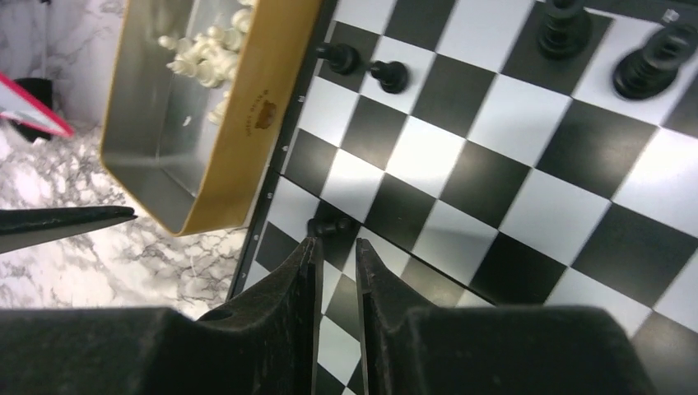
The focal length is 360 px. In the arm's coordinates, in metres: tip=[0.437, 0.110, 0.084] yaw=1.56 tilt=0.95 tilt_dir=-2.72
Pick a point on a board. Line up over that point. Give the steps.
Board: at (509, 178)
Going straight down, the gripper lands at: (388, 231)
Offset right in the image ~ 0.061 m
Offset up in the image ~ 0.028 m
Image right, in the arm's axes = (cos(yaw), sin(yaw)) = (cos(1.56), sin(1.56)) = (0.011, 1.000)
Image up, in the arm's axes = (-sin(yaw), cos(yaw)) = (-1.000, 0.011)
Move = offset right * image right + offset up * image up = 0.061 * (0.011, 1.000) + 0.028 * (-1.000, 0.011) = (-0.027, 0.061) m
Target = tip + move = (0.437, 0.110) + (-0.027, 0.061) = (0.410, 0.171) m
Length of the move = sqrt((-0.027)**2 + 0.061**2) = 0.067 m
Lined up to begin with (within 0.02 m)? 0.067 >= 0.02, so no
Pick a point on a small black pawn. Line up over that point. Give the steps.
Small black pawn: at (391, 73)
Going straight down, the gripper lands at: (388, 231)
Offset right in the image ~ 0.009 m
Offset up in the image ~ 0.078 m
Image right, in the arm's axes = (cos(yaw), sin(yaw)) = (cos(1.56), sin(1.56)) = (0.011, 1.000)
Image up, in the arm's axes = (-sin(yaw), cos(yaw)) = (-1.000, 0.011)
Move = offset right * image right + offset up * image up = 0.009 * (0.011, 1.000) + 0.078 * (-1.000, 0.011) = (-0.078, 0.010) m
Target = tip + move = (0.437, 0.110) + (-0.078, 0.010) = (0.359, 0.120) m
Length of the move = sqrt((-0.078)**2 + 0.010**2) = 0.079 m
Lined up to begin with (within 0.02 m)? 0.079 >= 0.02, so no
